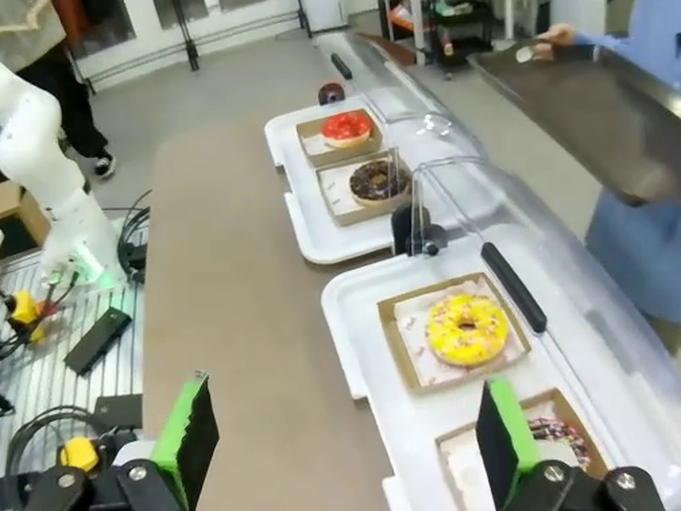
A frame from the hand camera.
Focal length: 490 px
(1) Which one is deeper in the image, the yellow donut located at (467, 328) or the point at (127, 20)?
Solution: point at (127, 20)
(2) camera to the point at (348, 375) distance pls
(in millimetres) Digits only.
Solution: 532
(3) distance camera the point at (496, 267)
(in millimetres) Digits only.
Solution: 379
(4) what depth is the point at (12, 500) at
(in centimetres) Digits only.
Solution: 59.0
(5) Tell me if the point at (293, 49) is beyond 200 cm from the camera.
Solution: yes
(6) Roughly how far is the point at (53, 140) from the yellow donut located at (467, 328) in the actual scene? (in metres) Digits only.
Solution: 0.783
